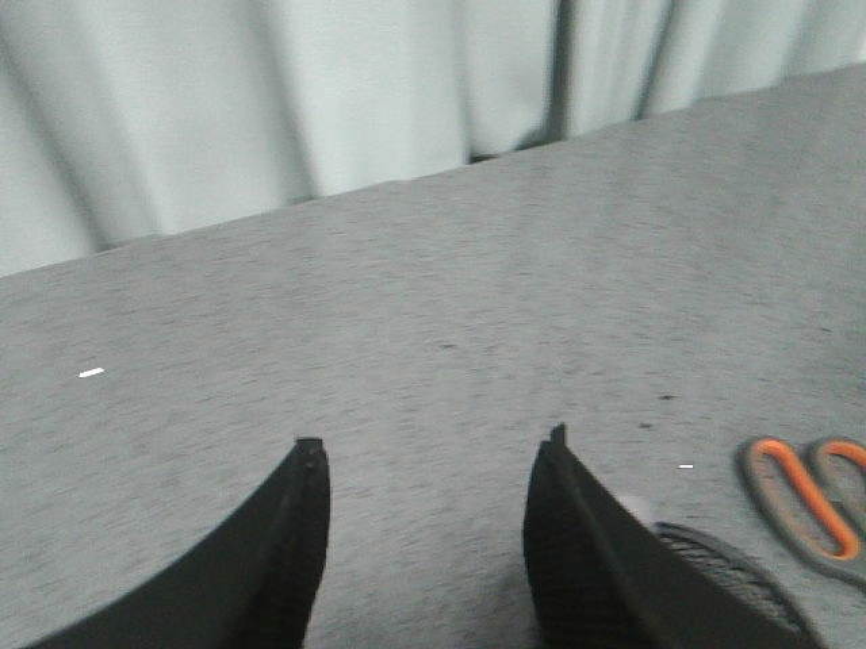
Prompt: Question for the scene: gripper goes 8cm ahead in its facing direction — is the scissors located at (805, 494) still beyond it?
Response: Yep

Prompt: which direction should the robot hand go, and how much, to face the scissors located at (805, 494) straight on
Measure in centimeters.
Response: Right by 18.9cm, then down by 13.9cm

